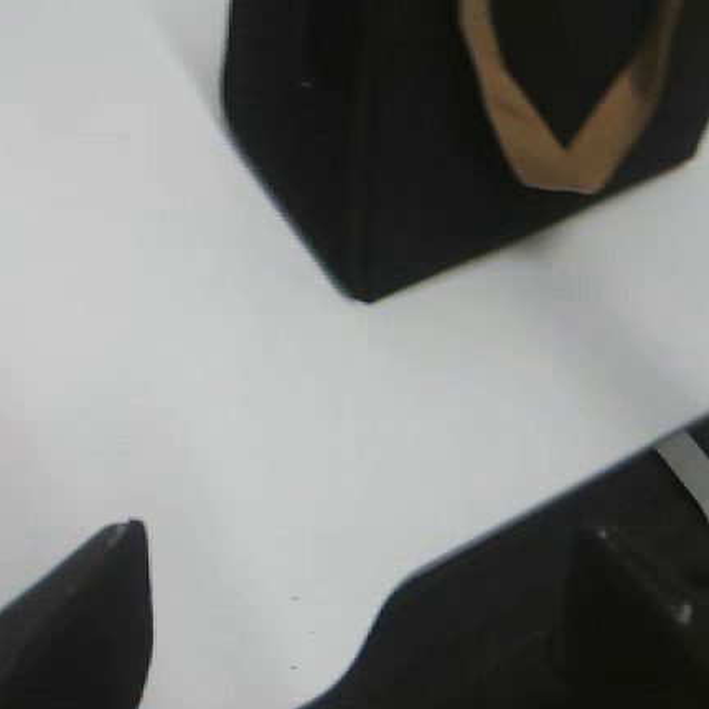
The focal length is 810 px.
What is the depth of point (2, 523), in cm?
33.5
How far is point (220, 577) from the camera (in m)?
0.334
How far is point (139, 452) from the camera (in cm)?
36.0
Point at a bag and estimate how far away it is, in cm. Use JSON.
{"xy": [419, 131], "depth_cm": 35.8}
